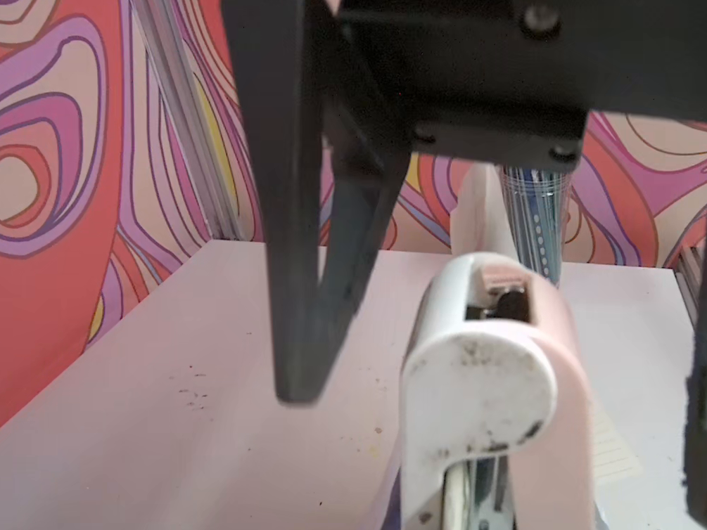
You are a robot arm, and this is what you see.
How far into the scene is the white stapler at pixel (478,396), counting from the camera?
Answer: about 0.089 meters
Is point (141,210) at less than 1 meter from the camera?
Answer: yep
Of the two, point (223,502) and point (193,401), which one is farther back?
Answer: point (193,401)
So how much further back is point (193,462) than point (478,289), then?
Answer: about 0.357 meters
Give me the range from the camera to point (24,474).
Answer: about 0.483 meters
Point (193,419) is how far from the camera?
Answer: about 0.505 meters
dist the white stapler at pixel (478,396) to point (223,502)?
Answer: about 0.388 meters
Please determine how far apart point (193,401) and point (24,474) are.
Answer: about 0.147 meters
